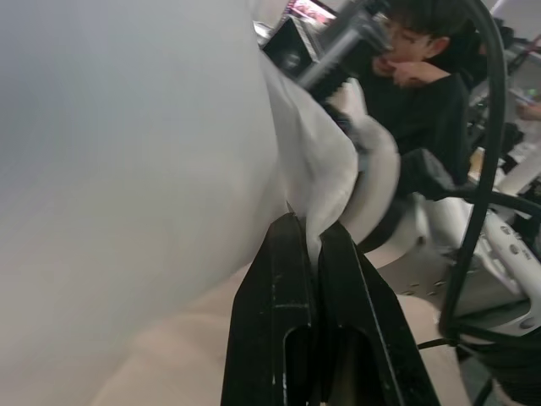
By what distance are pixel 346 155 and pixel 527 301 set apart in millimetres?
159

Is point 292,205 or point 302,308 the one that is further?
point 292,205

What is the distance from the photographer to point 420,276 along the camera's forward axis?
0.560ft

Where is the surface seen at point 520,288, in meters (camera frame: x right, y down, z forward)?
(0.135, 0.045, 0.171)

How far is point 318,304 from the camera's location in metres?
0.064

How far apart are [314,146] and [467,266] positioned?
4.12 inches

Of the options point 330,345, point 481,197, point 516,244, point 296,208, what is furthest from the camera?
point 516,244

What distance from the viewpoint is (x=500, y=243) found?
0.170 meters

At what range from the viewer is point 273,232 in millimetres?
76

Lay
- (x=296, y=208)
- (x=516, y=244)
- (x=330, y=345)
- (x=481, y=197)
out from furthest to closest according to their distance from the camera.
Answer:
(x=516, y=244) → (x=481, y=197) → (x=296, y=208) → (x=330, y=345)

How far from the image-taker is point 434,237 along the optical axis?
6.02 inches

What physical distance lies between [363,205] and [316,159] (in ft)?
0.202

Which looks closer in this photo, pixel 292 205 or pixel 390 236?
pixel 292 205

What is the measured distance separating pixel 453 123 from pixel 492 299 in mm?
763

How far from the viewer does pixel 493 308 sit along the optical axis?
18.0cm

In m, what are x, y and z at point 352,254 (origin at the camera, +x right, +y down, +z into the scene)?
(0.018, 0.011, 0.070)

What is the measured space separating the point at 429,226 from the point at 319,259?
0.350 feet

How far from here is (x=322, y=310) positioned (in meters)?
0.062

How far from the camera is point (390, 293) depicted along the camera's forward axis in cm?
6.3

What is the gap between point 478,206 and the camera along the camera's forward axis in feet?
0.427

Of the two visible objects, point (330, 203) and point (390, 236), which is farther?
point (390, 236)

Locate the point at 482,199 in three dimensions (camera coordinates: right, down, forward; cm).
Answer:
(8.4, -0.2, 12.7)
